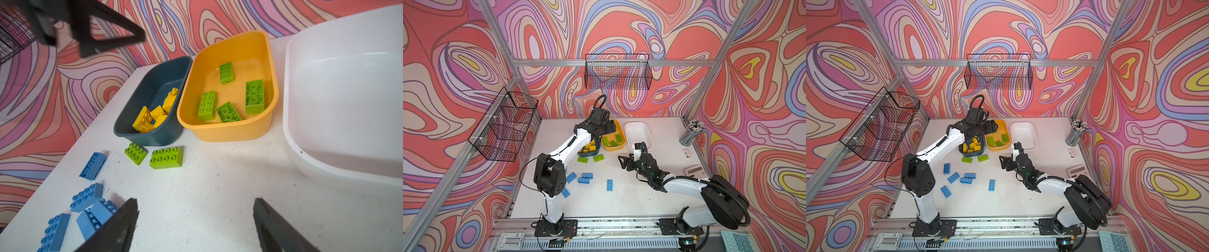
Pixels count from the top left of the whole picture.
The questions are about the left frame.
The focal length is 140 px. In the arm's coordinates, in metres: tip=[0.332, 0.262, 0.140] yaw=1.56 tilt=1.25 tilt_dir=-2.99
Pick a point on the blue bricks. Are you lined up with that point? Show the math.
Blue bricks: at (93, 166)
Spot straight below the gripper: (233, 233)
Error right in the image ~ -0.318 m
Error up in the image ~ 0.145 m
Image right, in the arm's axes = (cos(yaw), sin(yaw)) = (cos(1.56), sin(1.56)) = (0.011, 1.000)
Image up, in the arm's axes = (-sin(yaw), cos(yaw)) = (-1.000, 0.011)
Move = error right * image right + error up * image up = -0.318 * (0.011, 1.000) + 0.145 * (-1.000, 0.011) = (-0.148, -0.316) m
Goal = tip + move = (0.332, 0.262) + (-0.148, -0.316) = (0.184, -0.054) m
Length of the move = sqrt((-0.148)**2 + (-0.316)**2) = 0.349 m
Lined up (within 0.02 m)? 0.349 >= 0.02, so no
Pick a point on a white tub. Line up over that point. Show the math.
White tub: at (338, 98)
Spot straight below the gripper: (233, 233)
Error right in the image ~ 0.192 m
Error up in the image ~ 0.147 m
Image right, in the arm's axes = (cos(yaw), sin(yaw)) = (cos(1.56), sin(1.56)) = (0.011, 1.000)
Image up, in the arm's axes = (-sin(yaw), cos(yaw)) = (-1.000, 0.011)
Move = error right * image right + error up * image up = 0.192 * (0.011, 1.000) + 0.147 * (-1.000, 0.011) = (-0.145, 0.194) m
Goal = tip + move = (0.332, 0.262) + (-0.145, 0.194) = (0.187, 0.456) m
Length of the move = sqrt((-0.145)**2 + 0.194**2) = 0.242 m
Lined up before moving (within 0.02 m)? 0.242 >= 0.02, so no
